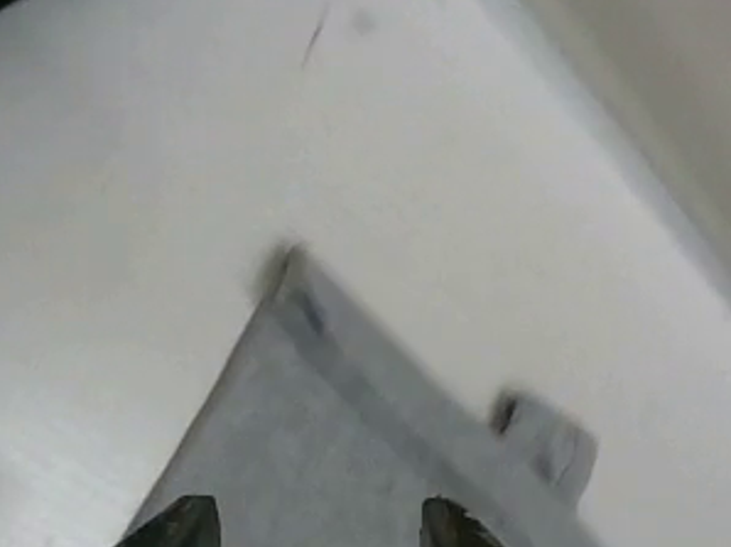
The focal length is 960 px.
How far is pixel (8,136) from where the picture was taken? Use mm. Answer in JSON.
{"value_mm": 241}

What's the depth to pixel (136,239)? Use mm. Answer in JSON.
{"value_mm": 257}

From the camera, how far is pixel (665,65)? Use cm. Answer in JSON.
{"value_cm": 38.0}

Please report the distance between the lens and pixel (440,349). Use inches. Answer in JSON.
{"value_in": 12.5}

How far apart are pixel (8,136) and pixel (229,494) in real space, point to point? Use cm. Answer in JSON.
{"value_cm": 11.0}

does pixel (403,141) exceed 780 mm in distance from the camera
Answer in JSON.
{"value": false}

